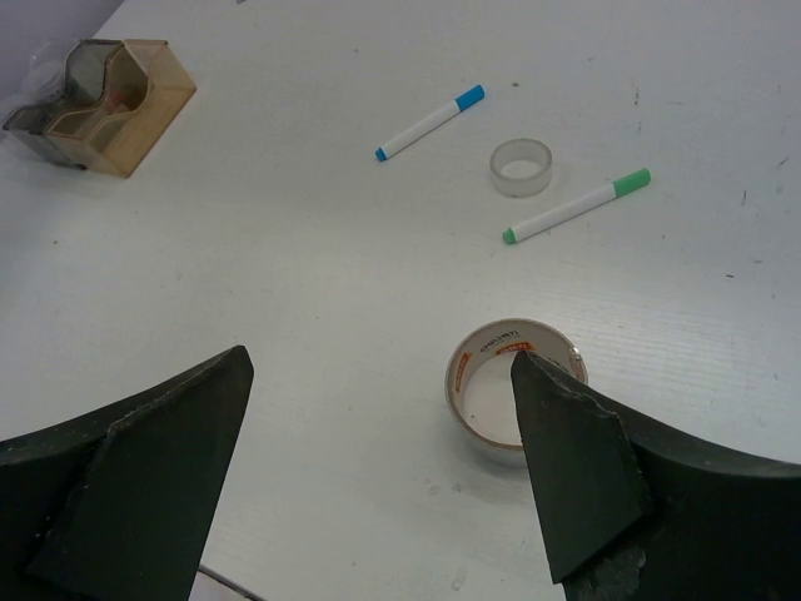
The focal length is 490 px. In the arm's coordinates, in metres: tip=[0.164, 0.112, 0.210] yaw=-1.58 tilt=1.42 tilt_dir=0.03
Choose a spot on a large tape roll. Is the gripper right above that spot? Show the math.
Large tape roll: pixel (482, 391)
Where the gripper would land: (475, 484)
Error right in the image: about 0.009 m
Error up in the image: about 0.061 m
Image right, in the arm's axes = (cos(yaw), sin(yaw)) = (cos(-1.58), sin(-1.58)) = (-0.009, -1.000)
Image up, in the arm's axes = (-sin(yaw), cos(yaw)) = (1.000, -0.009)
Move = error right * image right + error up * image up = 0.009 * (-0.009, -1.000) + 0.061 * (1.000, -0.009) = (0.061, -0.010) m
New position = tip + move = (0.164, 0.112) + (0.061, -0.010) = (0.225, 0.102) m
Length of the move = sqrt(0.061^2 + (-0.010)^2) = 0.062 m
Lined up (within 0.02 m)? 0.062 >= 0.02, so no
